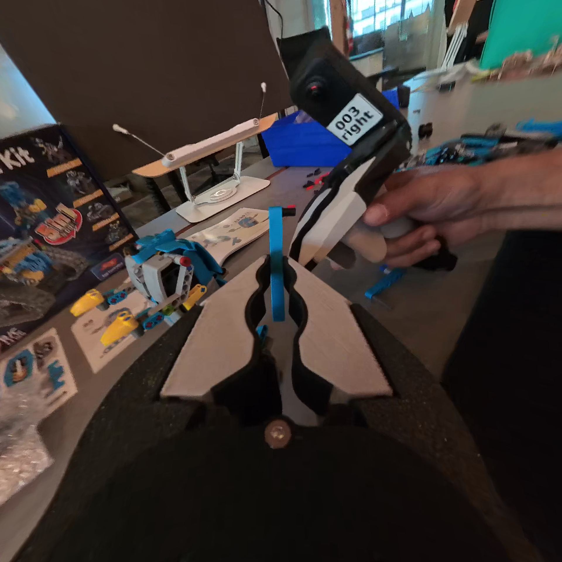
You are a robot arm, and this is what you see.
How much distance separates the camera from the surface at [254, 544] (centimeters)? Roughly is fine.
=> 4
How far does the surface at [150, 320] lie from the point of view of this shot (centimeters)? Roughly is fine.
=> 17
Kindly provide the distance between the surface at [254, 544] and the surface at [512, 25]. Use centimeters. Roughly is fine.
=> 153
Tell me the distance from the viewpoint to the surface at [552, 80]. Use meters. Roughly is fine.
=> 0.66
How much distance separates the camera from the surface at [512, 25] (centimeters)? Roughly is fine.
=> 86
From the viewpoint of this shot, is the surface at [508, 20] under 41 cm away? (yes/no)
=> no
